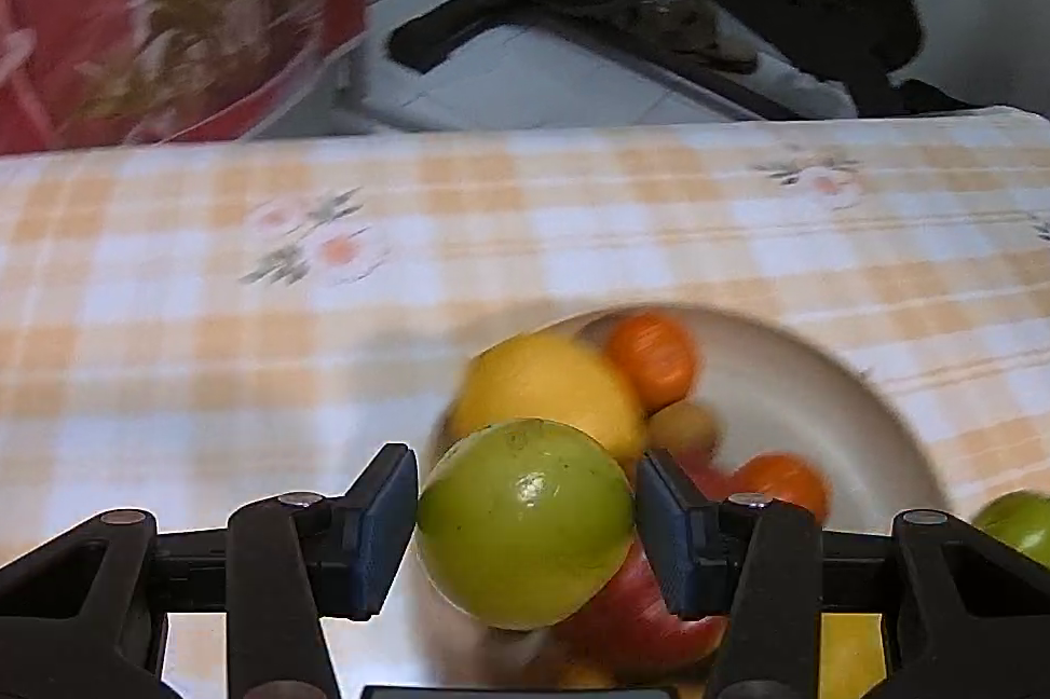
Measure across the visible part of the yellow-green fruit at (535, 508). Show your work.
True size ≈ 4.0 cm
Edge pixels: (446, 598), (598, 445)
Size in the image = √((598 − 446)² + (598 − 445)²) = 216 px
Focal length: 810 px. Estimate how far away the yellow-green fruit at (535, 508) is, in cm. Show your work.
Depth = focal length × true size ÷ size in the image = 810 × 4.0 ÷ 216 = 15.0 cm
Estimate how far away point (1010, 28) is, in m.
1.18
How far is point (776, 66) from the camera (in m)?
1.45
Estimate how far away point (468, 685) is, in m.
0.23
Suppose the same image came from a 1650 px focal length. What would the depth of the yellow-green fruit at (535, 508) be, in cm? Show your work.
Depth = focal length × true size ÷ size in the image = 1650 × 4.0 ÷ 216 = 30.6 cm
